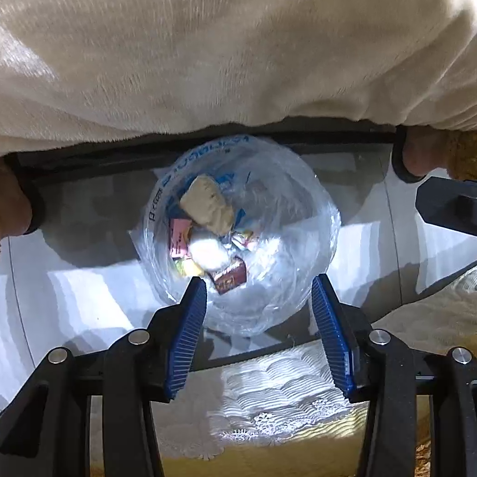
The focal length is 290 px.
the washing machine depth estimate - Not in the image.
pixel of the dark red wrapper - (230, 278)
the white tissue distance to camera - 44.5 centimetres.
